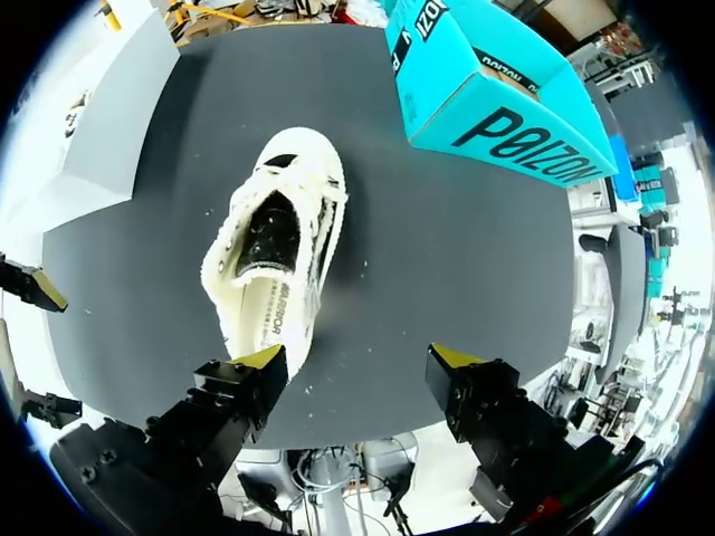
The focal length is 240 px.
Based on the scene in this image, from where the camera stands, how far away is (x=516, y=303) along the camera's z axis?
31.2 centimetres

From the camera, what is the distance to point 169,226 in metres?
0.214

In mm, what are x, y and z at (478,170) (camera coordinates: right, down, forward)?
(176, -140, 295)

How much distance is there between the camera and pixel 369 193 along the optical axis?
0.862ft

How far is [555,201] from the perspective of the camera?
340 millimetres

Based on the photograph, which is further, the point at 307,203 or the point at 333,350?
the point at 333,350

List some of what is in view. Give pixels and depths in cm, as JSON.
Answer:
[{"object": "shoe", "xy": [280, 257], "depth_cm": 15.7}]

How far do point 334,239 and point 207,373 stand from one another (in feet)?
0.593

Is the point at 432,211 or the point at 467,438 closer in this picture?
the point at 467,438

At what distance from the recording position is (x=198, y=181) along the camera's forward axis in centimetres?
22.2

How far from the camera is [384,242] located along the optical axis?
266mm

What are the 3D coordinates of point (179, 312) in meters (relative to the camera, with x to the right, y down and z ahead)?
(-0.214, 0.056, 0.218)

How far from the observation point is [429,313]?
0.914 feet

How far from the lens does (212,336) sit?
0.227m

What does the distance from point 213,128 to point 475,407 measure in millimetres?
358

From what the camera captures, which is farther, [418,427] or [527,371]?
[527,371]

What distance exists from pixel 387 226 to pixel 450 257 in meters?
0.093

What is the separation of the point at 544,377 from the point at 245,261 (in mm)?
2002
